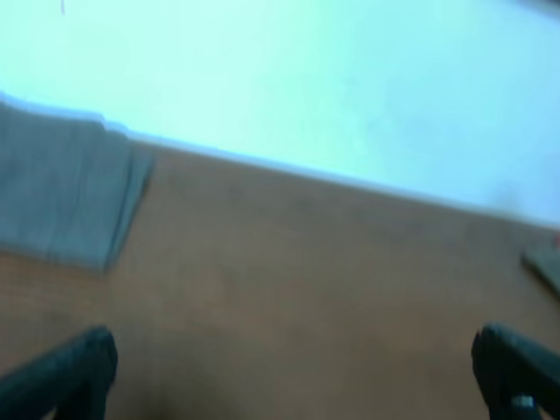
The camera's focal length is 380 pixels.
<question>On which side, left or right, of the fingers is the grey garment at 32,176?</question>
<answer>Left.</answer>
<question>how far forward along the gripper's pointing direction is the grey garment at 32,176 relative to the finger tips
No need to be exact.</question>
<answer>Roughly 31 centimeters.</answer>
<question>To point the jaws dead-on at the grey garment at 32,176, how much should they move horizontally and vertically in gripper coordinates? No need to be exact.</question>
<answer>Left by 28 centimeters / down by 7 centimeters.</answer>
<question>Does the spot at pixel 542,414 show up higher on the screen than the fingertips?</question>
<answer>No.</answer>
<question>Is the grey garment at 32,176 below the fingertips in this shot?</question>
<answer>No.</answer>
